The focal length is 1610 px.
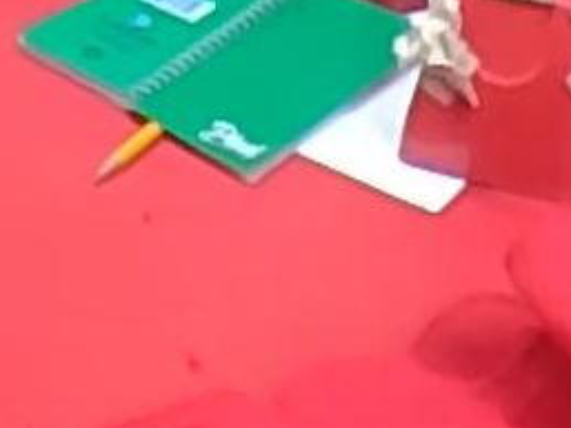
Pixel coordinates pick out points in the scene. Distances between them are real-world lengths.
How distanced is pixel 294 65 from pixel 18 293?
18.7cm

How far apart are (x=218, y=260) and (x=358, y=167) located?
0.269 feet

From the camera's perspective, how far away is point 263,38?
0.777 m

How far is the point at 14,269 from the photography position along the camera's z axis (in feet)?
2.187

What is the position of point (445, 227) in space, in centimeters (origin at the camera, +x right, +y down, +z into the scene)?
(6.6, 0.6, 69.1)

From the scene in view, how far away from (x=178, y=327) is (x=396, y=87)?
16.8 cm

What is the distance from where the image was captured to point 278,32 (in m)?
0.782

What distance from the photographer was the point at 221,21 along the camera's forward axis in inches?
31.31

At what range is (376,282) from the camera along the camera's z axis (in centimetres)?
67.0

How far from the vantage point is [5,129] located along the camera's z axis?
0.732 meters

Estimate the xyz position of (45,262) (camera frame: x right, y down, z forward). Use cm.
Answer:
(-10.0, 2.1, 67.0)

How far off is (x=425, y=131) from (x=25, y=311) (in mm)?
195

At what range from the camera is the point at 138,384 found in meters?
0.624

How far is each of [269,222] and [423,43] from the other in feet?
0.322

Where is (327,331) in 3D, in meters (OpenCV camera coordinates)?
(0.016, 0.047, 0.648)

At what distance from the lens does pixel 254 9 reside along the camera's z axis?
790 mm

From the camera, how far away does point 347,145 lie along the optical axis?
0.727 metres

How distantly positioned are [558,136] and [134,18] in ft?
0.745
